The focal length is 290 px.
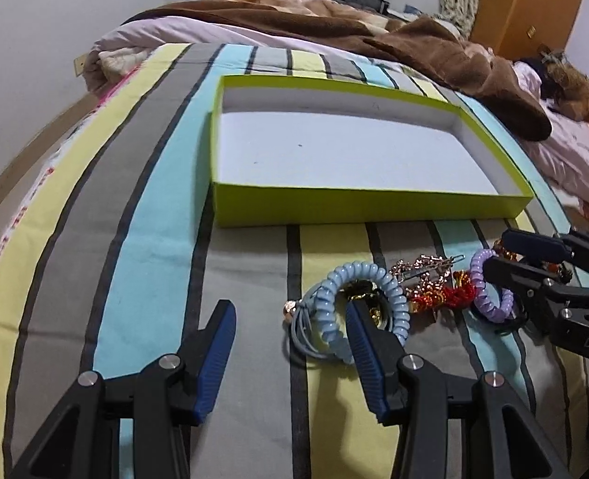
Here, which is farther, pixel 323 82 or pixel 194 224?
pixel 323 82

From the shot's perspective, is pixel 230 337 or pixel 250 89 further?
pixel 250 89

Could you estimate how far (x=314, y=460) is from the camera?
98 mm

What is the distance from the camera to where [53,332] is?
0.344ft

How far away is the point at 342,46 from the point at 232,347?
73.8cm

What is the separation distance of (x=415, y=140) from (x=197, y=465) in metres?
0.307

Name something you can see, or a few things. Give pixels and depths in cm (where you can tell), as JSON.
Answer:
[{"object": "purple coil hair tie", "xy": [488, 289]}, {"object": "red knotted cord", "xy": [448, 299]}, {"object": "gold hair clip", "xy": [427, 268], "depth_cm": 16.8}, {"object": "striped bedcover", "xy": [145, 238], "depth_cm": 14.9}, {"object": "brown blanket", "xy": [457, 51], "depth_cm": 56.8}, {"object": "green tray", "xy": [341, 205], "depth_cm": 16.3}]

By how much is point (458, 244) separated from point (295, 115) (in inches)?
7.05

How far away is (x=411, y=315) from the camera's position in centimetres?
14.9

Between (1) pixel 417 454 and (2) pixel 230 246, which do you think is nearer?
(1) pixel 417 454

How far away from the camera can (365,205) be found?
167 mm

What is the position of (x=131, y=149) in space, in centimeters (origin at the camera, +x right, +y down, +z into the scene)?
(-12.9, -7.1, 19.3)

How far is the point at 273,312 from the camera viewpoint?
140 mm

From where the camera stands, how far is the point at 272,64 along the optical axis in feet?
1.066

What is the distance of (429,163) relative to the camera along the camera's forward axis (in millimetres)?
242

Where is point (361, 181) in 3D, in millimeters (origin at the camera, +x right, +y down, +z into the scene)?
(50, -43, 207)

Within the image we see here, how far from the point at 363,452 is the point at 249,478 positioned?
0.052m

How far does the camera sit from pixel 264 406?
111 millimetres
